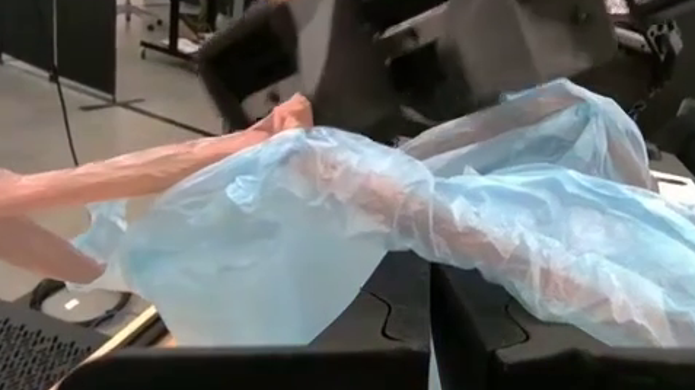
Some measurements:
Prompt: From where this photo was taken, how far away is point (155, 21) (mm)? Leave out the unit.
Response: 4241

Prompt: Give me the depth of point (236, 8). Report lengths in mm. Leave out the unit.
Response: 2325

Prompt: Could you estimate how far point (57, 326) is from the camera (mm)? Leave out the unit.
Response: 835

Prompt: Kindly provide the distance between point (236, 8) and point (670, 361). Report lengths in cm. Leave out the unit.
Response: 253.8

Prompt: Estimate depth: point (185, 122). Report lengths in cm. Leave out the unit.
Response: 306.7

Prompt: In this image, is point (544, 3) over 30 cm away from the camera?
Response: No

